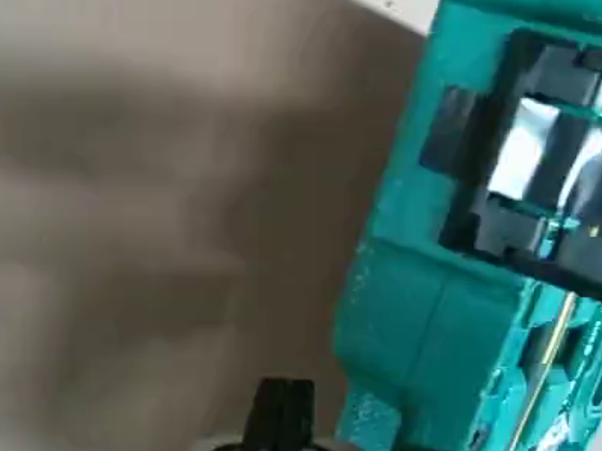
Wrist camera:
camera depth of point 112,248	22.6 centimetres
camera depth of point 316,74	25.7 centimetres
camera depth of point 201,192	24.0 centimetres
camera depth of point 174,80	22.0 centimetres
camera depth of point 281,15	23.8 centimetres
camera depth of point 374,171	29.6 centimetres
